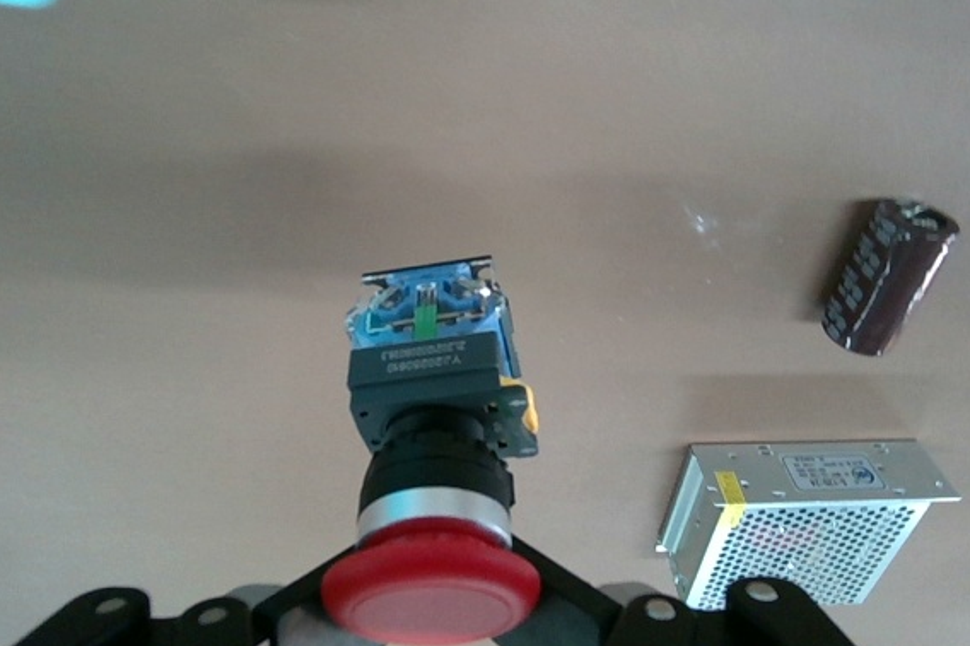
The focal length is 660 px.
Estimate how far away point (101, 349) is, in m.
0.286
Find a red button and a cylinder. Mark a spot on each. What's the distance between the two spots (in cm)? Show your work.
Red button: pixel (434, 581), depth ≈ 10.6 cm
Cylinder: pixel (907, 236), depth ≈ 25.4 cm
Gap in the image plane ≈ 18.4 cm
Depth gap = 25.4 - 10.6 = 14.8 cm
Straight-line distance = √(gap in the image plane² + depth gap²) = √(18.4² + 14.8²) = 23.6 cm
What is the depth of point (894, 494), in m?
0.327
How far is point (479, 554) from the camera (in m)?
0.109
